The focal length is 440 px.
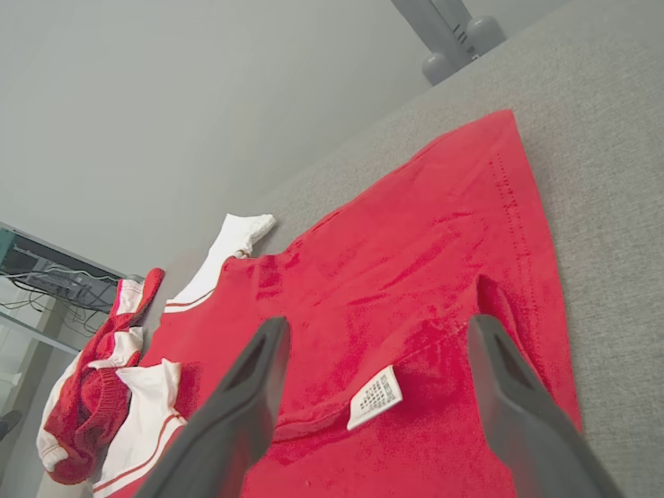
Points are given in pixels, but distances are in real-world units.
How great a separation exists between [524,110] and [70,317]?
6.386ft

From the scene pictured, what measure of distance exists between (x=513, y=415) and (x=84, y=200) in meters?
1.024

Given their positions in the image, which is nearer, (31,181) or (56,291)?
(31,181)

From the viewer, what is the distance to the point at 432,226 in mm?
247

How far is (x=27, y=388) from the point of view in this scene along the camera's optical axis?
85.02 inches

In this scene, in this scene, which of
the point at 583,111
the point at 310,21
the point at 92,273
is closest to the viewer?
the point at 583,111

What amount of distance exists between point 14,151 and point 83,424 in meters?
0.619

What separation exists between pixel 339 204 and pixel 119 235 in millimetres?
831

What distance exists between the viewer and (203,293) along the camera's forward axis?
445 mm

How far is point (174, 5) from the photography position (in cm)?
58.6

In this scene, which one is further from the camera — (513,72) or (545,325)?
(513,72)

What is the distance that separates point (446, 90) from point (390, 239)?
156 millimetres

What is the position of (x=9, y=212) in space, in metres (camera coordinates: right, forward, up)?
(-0.685, 0.994, 0.078)

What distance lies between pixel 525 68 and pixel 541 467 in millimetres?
294

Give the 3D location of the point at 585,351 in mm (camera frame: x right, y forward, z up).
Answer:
(102, 169, -41)

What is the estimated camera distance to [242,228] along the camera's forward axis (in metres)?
0.450

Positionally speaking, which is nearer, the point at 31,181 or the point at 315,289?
the point at 315,289

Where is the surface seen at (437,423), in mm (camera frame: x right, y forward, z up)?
(47, 194, -78)

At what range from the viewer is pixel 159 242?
3.434 ft

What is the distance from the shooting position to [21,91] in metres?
0.721

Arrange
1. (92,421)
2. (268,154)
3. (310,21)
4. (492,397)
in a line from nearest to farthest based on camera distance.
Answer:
(492,397) → (92,421) → (310,21) → (268,154)

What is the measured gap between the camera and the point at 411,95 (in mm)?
659

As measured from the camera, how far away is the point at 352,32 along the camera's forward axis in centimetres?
58.9
